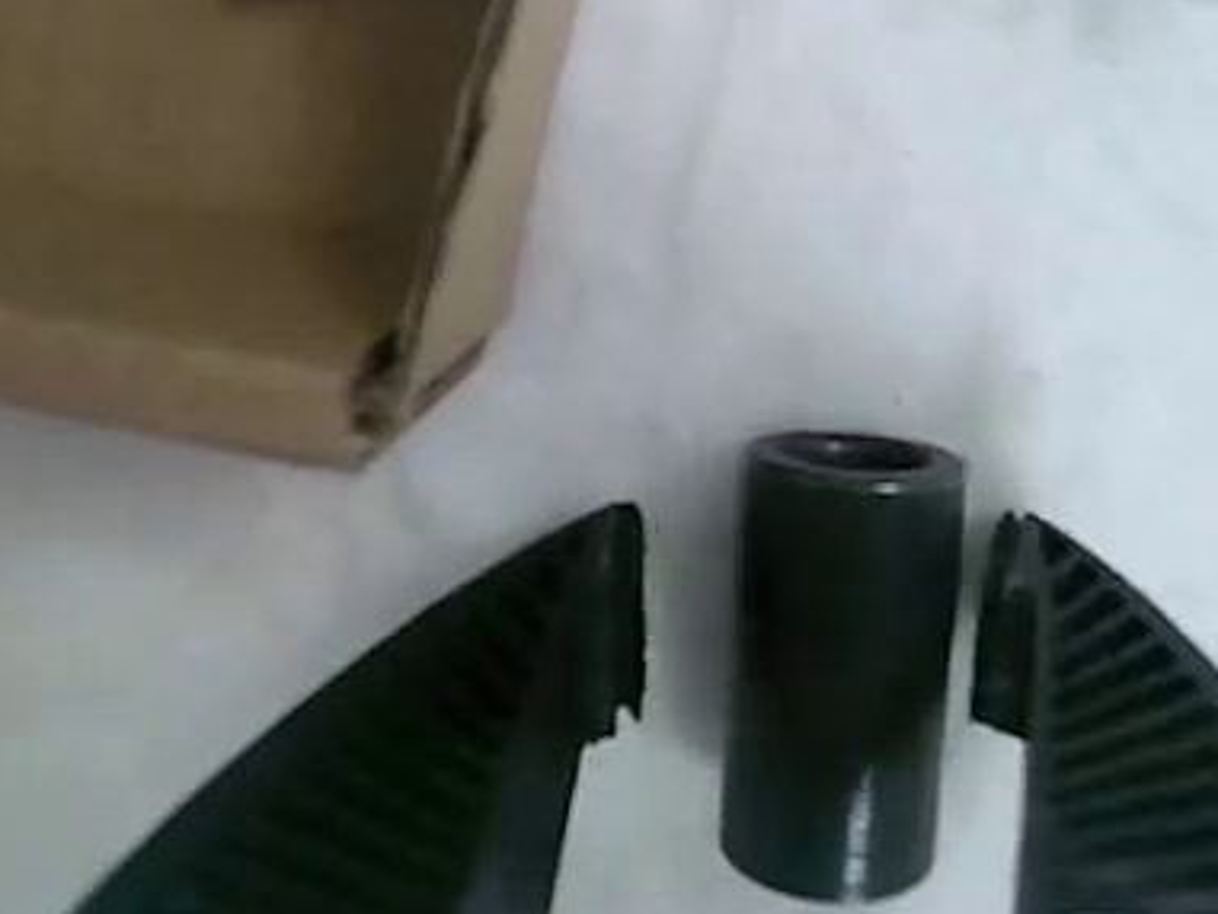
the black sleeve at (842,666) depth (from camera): 4.5 in.
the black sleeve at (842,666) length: 1.5 in.
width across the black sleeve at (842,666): 0.7 in.
